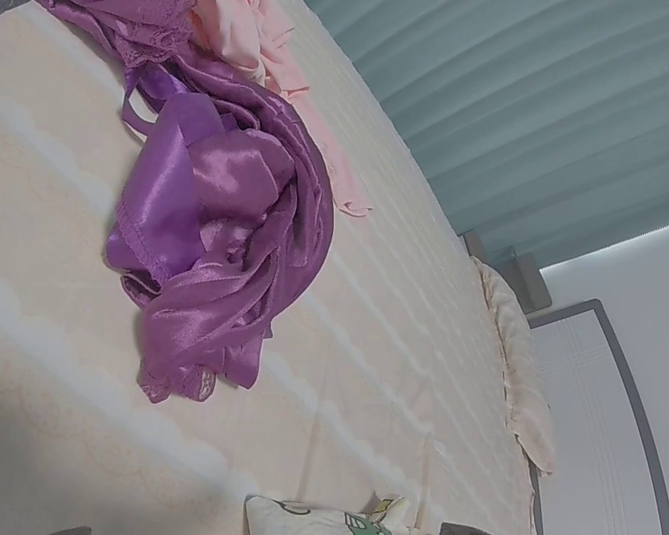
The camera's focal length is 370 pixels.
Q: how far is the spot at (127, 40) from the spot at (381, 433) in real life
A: I'd say 34.3cm.
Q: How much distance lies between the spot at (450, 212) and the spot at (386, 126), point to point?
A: About 77.1cm.
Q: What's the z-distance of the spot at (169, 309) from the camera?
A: The depth is 13.5cm.
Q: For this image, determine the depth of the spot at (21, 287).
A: That's 10.8cm.
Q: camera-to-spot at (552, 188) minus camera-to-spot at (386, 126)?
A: The spot at (552, 188) is farther by 53.5cm.
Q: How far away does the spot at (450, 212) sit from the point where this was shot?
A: Around 168.8cm.
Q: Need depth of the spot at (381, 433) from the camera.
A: The spot at (381, 433) sits about 29.9cm away.
